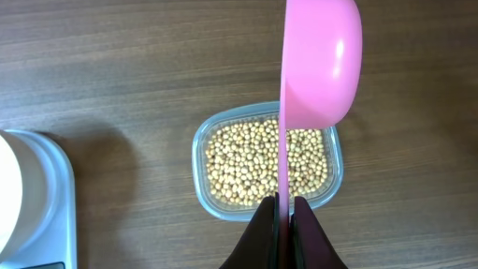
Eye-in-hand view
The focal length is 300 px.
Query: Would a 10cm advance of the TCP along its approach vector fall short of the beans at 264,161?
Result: Yes.
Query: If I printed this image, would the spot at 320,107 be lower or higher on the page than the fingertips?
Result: In the image, the spot at 320,107 appears higher than the fingertips.
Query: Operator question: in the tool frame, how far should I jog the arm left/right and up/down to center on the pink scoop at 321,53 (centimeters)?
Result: You'd move 1cm to the right and 4cm up.
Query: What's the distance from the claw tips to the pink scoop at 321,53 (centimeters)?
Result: About 5cm.
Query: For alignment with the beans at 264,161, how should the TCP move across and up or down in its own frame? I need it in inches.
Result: The gripper should go 1in to the left and 5in down.
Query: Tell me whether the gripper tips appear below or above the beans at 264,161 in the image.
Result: In the image, the gripper tips are below the beans at 264,161.
